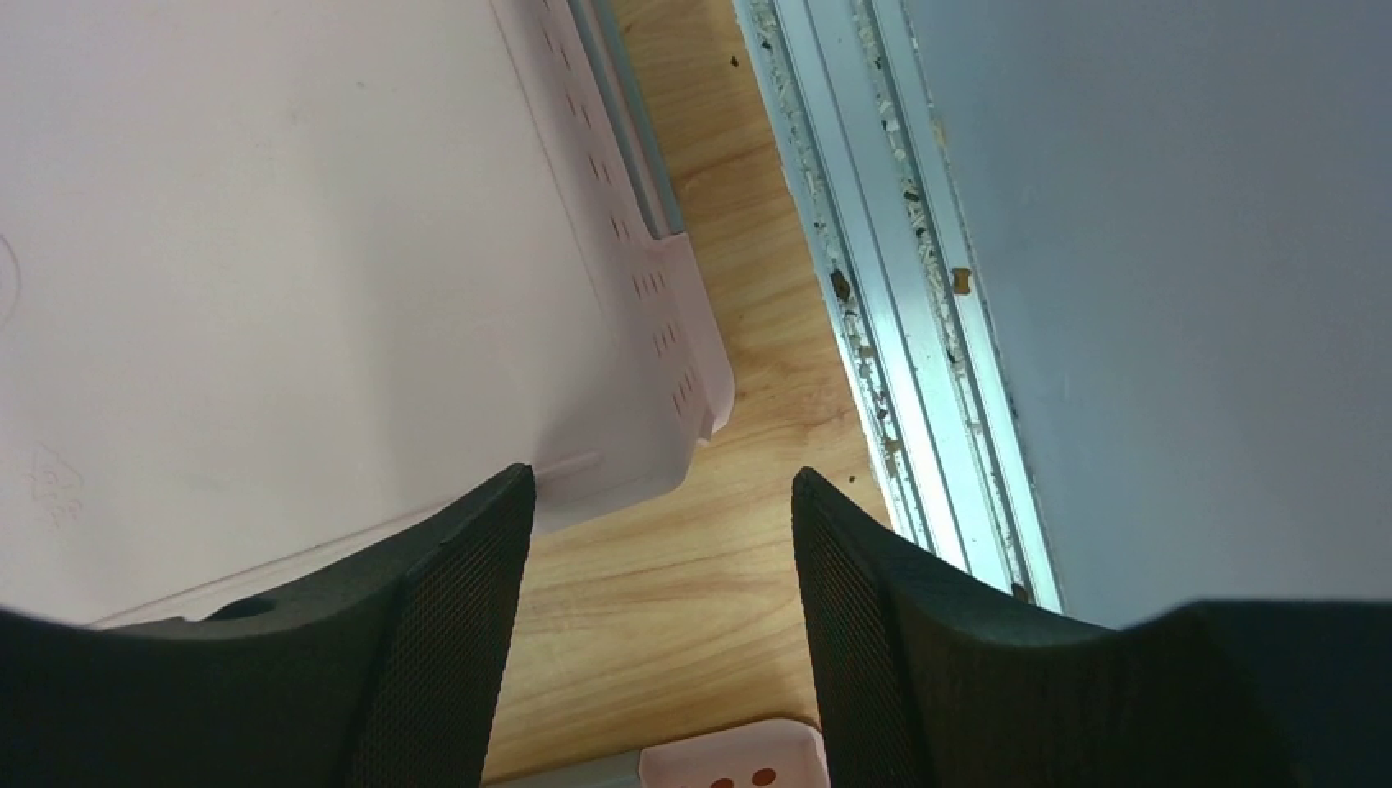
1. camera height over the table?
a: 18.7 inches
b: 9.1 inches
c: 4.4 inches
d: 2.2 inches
b: 9.1 inches
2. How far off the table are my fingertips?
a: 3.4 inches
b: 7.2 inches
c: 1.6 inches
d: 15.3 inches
a: 3.4 inches
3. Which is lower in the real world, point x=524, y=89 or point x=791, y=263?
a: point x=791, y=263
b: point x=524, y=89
a: point x=791, y=263
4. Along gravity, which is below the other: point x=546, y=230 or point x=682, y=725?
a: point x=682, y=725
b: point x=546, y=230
a: point x=682, y=725
